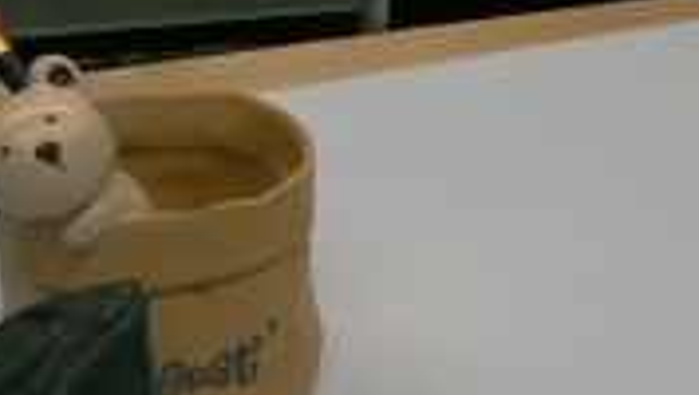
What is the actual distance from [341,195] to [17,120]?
18.7 centimetres

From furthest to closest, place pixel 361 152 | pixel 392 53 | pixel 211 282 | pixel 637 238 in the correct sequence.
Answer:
pixel 392 53, pixel 361 152, pixel 637 238, pixel 211 282

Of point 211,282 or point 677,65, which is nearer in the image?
point 211,282

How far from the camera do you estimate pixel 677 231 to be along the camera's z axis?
13.51 inches

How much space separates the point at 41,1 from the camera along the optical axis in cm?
167.1

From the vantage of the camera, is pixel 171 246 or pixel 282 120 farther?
pixel 282 120

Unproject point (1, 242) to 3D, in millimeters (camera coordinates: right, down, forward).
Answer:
(-74, 11, 201)

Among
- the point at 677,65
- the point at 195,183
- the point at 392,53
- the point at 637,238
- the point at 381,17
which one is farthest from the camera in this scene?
the point at 381,17

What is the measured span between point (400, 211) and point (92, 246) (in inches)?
6.77

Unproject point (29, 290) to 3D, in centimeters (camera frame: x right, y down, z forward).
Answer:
(-7.0, 2.1, 20.5)

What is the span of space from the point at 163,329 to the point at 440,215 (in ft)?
0.534

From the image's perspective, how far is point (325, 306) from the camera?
0.295 meters

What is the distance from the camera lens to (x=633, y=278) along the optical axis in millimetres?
312

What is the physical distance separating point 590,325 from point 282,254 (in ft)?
0.409

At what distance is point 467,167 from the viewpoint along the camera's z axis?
383 mm

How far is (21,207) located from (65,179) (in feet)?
0.034

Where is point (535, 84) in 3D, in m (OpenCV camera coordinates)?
(0.102, -0.061, 0.465)

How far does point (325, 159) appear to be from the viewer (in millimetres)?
383

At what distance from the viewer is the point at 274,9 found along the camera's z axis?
1.881 meters

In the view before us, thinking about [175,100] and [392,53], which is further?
[392,53]

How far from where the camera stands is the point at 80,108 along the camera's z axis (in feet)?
0.611

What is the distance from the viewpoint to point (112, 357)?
8.1cm

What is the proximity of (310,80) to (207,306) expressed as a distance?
0.309 m
